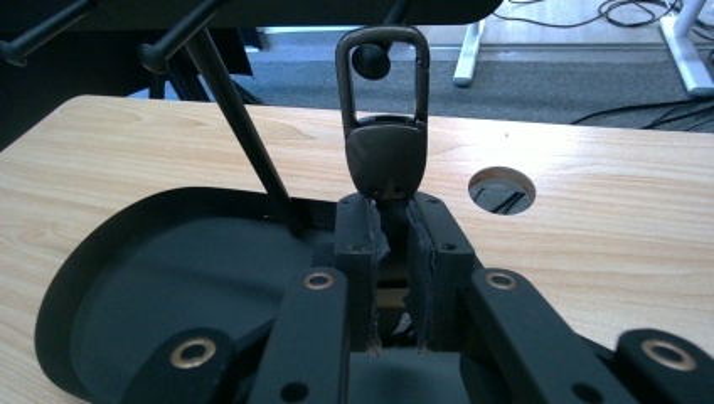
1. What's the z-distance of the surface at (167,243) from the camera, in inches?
11.7 in
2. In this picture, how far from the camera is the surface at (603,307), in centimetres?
21.8 cm
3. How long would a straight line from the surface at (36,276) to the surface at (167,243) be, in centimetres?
11.2 cm
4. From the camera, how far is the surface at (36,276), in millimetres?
297 mm
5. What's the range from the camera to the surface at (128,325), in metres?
0.255 m
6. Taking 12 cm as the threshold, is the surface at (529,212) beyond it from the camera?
Yes
